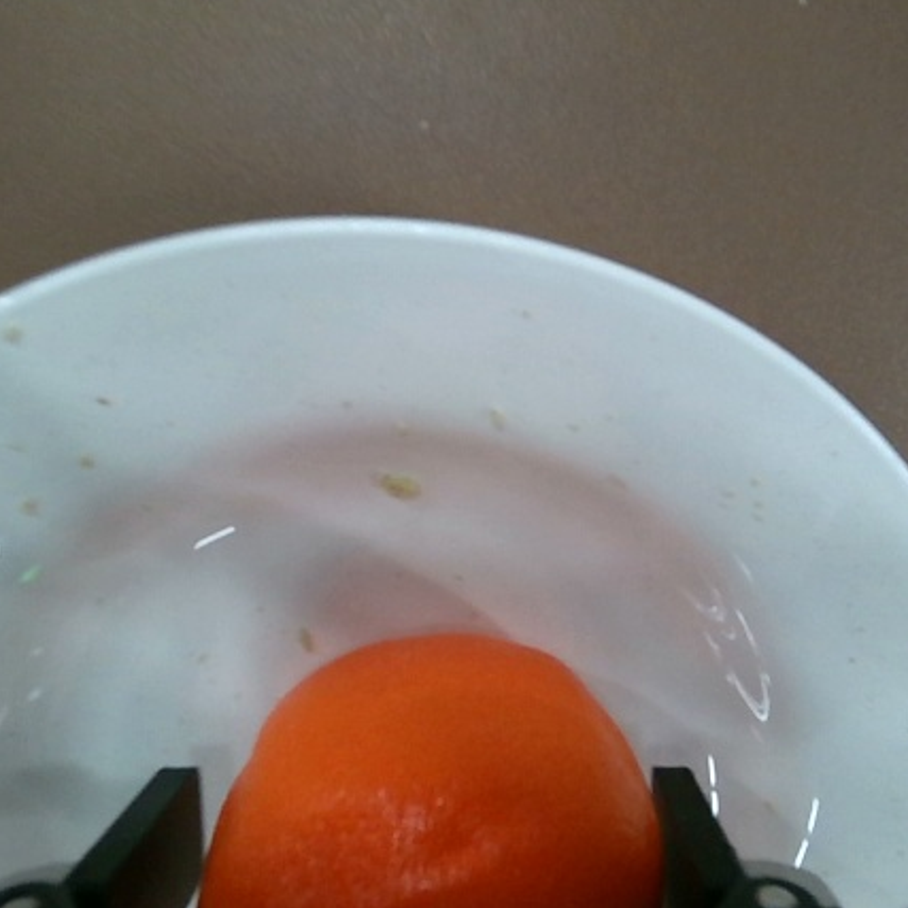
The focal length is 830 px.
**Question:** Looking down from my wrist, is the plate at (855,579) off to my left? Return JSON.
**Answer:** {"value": false}

